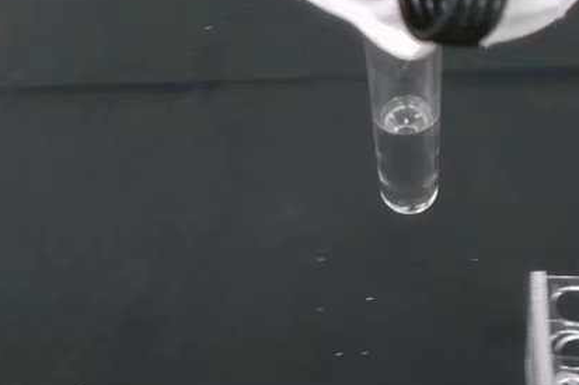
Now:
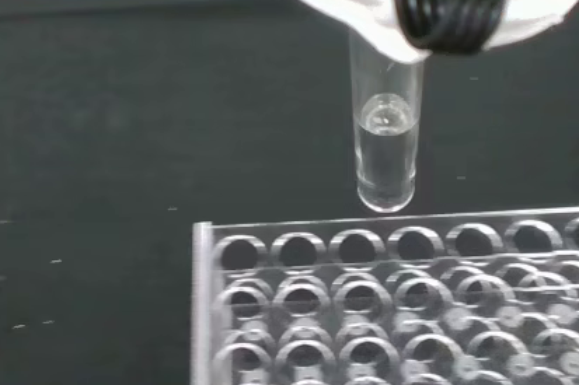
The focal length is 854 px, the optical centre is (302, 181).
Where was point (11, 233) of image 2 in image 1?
[331, 269]
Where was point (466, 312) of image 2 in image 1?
out of view
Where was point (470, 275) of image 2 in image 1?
out of view
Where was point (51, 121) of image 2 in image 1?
[361, 171]
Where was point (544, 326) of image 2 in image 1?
out of view
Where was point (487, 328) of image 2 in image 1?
out of view
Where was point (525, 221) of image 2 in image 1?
out of view
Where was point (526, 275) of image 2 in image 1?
out of view
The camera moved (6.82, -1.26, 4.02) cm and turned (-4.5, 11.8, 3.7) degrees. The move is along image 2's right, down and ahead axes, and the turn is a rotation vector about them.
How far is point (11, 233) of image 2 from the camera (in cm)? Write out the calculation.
Same point in image 1: (331, 269)
Lens distortion: small
With the camera's turn undone = (331, 269) rotated by (4.5, -11.8, -3.7) degrees = (158, 206)
Shift in x = 158 − 11 = 147 px
Pixels from centre = 158 − 302 = -144 px
Depth = (focal length × move right − pixels from centre × move ahead) / shift = (854 × 6.82 − (-144) × 4.02) / 147 = (5824.28 − (-578.88)) / 147 = 6403.16 / 147 = 43.6 cm
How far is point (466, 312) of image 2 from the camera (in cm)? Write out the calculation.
Same point in image 1: out of view, so can't triangulate
Depth ≈ 40.2 cm
